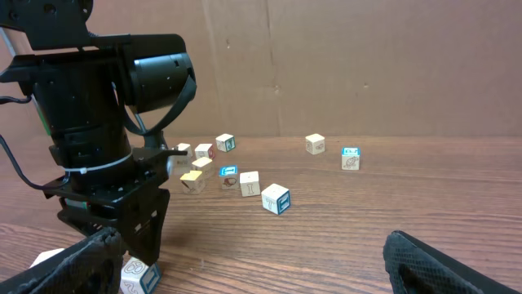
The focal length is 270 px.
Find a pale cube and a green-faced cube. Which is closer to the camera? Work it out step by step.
Pale cube: pixel (276, 193), depth ≈ 39.0 cm
Green-faced cube: pixel (225, 141), depth ≈ 59.5 cm
Depths: 39.0 < 59.5
Closer: pale cube
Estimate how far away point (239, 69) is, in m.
0.613
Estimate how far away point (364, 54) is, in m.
0.524
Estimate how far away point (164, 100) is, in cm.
24.3
